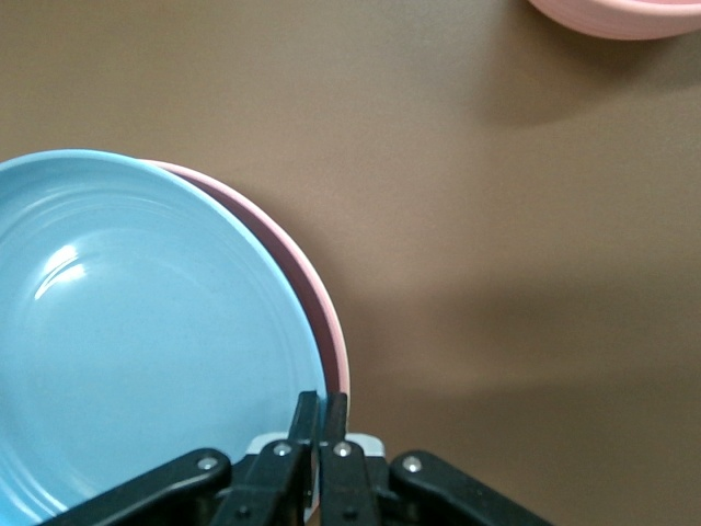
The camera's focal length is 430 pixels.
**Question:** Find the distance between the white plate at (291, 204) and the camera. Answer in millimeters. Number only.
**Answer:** can't see any white plate

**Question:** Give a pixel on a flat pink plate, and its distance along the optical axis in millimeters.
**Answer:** (318, 317), 177 mm

